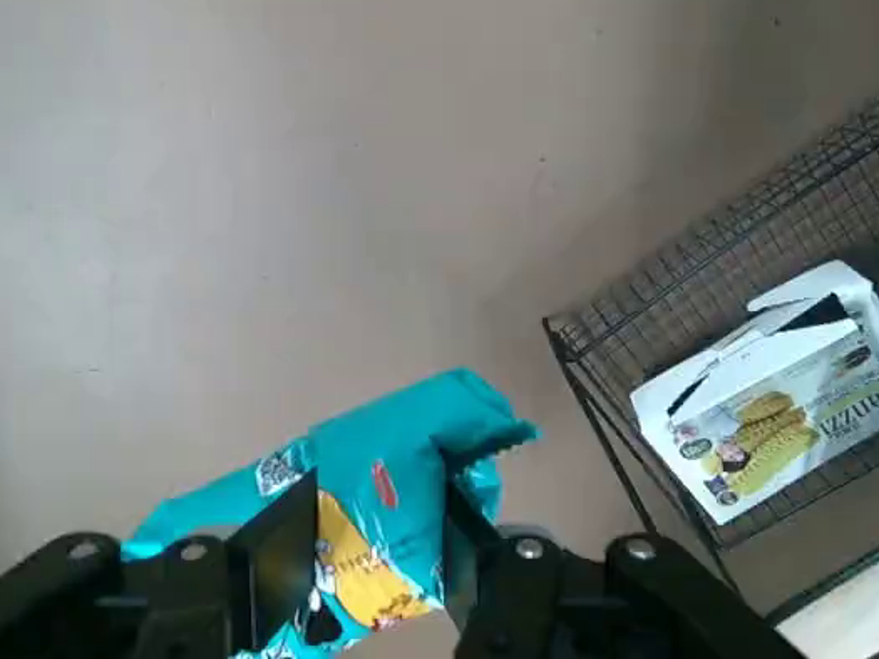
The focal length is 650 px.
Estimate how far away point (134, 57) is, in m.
0.400
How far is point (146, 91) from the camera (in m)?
0.406
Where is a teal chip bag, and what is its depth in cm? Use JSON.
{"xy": [375, 454], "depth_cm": 14.1}
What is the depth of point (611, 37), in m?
0.384
